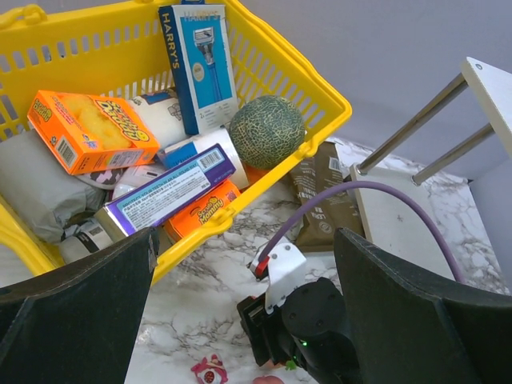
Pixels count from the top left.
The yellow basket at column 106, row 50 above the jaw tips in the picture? yes
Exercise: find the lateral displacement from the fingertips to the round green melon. 0.8 inches to the right
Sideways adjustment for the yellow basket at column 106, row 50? 8.1 inches to the left
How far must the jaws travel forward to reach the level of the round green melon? around 11.1 inches
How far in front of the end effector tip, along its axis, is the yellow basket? around 13.8 inches
